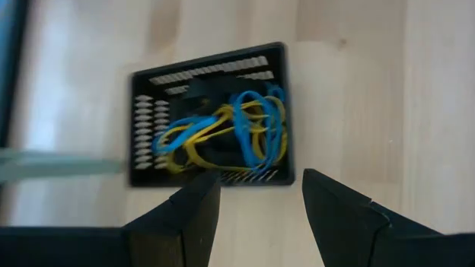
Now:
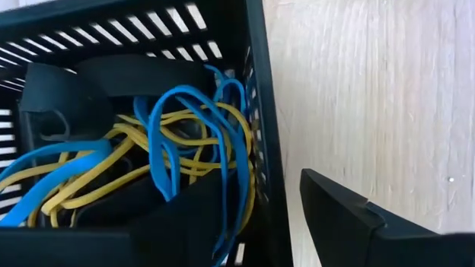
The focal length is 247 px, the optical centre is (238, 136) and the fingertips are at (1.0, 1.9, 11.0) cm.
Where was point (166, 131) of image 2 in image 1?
[243, 111]
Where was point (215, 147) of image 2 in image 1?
[266, 119]
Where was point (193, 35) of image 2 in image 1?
[260, 68]
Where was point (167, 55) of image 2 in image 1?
[246, 76]
